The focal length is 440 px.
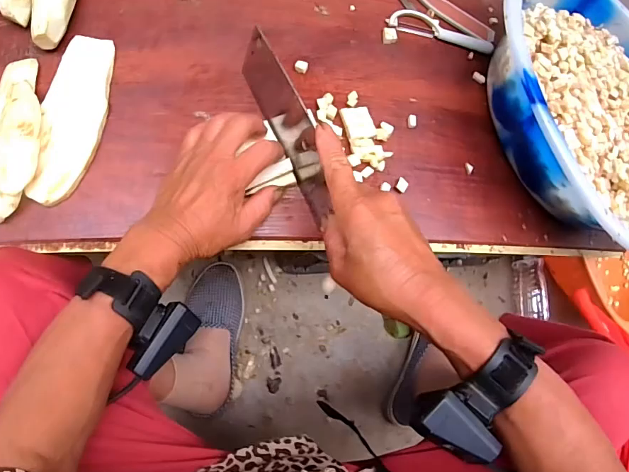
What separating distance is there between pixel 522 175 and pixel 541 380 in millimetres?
278

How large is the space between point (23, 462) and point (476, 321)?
0.980 feet

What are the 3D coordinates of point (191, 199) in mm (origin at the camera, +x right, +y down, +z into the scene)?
(-97, -30, 337)

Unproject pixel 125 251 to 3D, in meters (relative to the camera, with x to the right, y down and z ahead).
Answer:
(-0.143, 0.010, 0.308)

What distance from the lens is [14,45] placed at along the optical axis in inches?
14.58

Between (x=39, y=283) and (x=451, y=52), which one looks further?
(x=451, y=52)

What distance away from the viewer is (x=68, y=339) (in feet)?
0.812

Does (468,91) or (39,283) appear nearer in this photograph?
(39,283)

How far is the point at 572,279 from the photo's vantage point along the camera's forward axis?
731 mm

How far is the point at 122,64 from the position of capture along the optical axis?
0.396m

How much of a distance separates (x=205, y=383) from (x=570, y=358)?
425mm

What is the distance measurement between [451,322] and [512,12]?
31.8 centimetres

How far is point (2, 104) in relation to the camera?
13.31 inches

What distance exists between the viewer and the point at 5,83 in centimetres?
34.6

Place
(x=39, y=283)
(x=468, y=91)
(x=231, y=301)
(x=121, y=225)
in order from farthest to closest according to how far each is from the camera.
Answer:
(x=231, y=301)
(x=468, y=91)
(x=121, y=225)
(x=39, y=283)

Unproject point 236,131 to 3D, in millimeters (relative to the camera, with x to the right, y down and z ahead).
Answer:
(-64, -88, 354)

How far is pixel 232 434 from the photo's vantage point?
0.619 meters

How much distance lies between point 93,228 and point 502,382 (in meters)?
0.362

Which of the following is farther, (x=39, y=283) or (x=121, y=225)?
(x=121, y=225)

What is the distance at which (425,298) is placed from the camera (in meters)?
0.276

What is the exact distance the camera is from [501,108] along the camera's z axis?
0.450 meters

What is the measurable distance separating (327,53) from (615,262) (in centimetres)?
86.1

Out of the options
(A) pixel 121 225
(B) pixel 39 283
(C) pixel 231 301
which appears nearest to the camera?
(B) pixel 39 283
